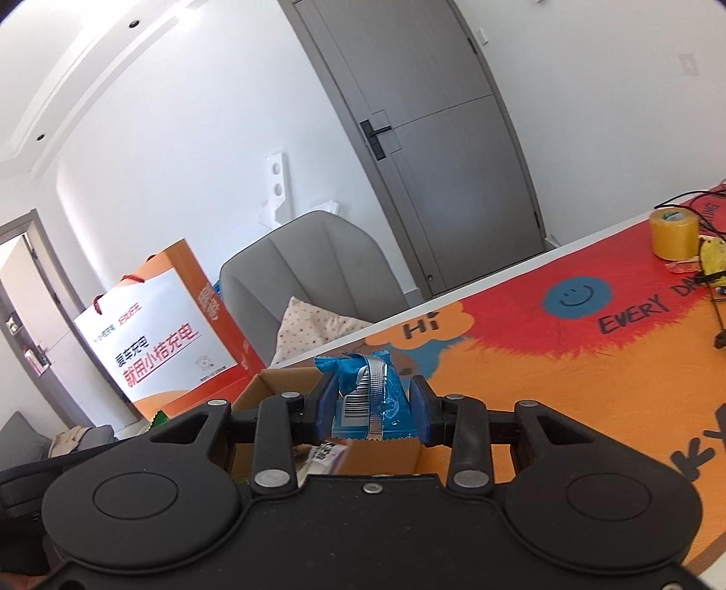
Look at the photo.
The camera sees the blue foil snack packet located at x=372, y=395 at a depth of 5.1 in.
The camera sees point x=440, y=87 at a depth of 60.4 in.
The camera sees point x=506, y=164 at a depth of 67.1 in.
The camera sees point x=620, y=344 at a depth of 10.8 in.
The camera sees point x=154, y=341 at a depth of 15.5 in.
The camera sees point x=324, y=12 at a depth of 52.7 in.
